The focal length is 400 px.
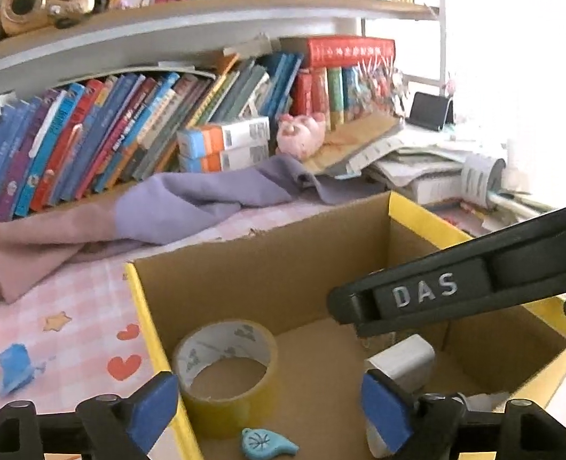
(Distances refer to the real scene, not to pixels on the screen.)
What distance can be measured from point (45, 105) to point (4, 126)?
78mm

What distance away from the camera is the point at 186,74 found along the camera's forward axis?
0.64 meters

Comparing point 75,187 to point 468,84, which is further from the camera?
point 468,84

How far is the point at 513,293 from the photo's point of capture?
0.10 metres

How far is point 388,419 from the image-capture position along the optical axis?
0.346 ft

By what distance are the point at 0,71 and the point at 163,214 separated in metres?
0.52

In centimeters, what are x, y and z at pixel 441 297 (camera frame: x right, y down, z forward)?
(5.0, 2.0, 11.8)

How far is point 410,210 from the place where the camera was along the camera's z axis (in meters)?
0.34

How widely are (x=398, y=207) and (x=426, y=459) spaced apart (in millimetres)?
310

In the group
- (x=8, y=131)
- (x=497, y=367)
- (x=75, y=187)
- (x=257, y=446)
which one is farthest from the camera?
(x=75, y=187)

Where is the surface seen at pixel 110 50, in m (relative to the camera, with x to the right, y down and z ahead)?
(-0.342, -0.375, 0.699)

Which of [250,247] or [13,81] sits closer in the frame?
[250,247]

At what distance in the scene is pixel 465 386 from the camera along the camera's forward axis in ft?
0.98

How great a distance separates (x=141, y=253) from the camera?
1.736ft

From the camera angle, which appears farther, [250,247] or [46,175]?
[46,175]

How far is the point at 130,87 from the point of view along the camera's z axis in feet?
1.96

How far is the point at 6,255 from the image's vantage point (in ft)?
1.49

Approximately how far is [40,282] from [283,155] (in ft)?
1.40

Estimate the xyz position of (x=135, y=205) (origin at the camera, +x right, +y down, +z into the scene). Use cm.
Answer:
(-20.3, -3.8, 52.5)

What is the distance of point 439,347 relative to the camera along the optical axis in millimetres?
341

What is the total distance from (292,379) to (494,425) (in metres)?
0.26

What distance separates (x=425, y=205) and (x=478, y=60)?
20.84 inches

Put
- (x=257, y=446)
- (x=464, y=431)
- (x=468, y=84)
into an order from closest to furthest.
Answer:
(x=464, y=431) → (x=257, y=446) → (x=468, y=84)
